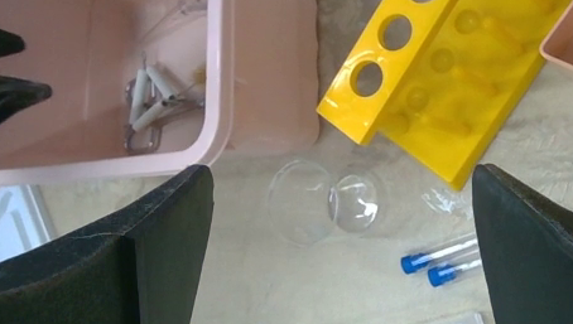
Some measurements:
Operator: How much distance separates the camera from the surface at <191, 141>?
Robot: 0.522m.
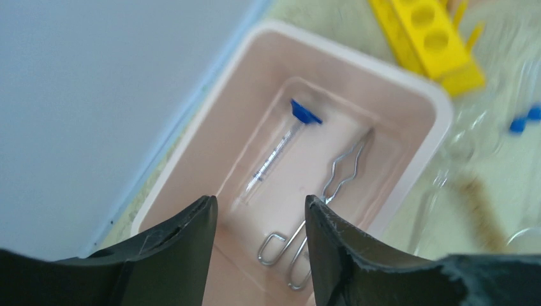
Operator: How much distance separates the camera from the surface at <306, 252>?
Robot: 0.368m.
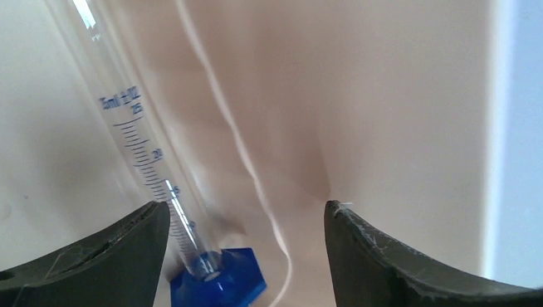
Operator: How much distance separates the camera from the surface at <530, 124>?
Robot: 0.243m.
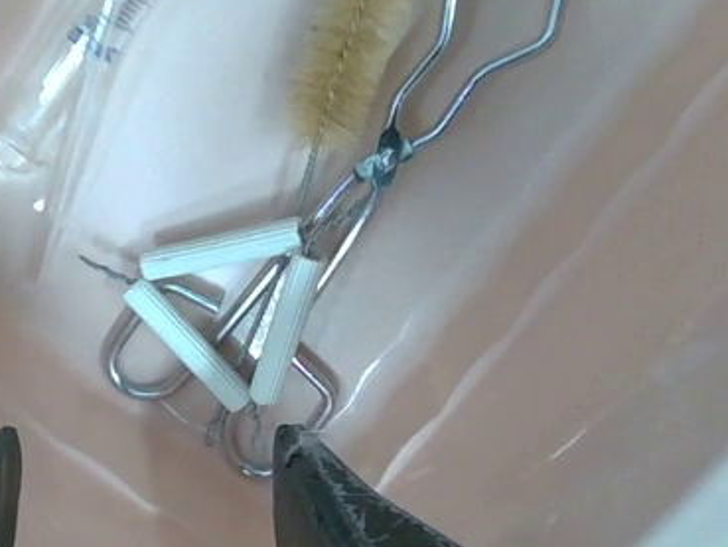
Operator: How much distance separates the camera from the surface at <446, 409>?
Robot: 0.257m.
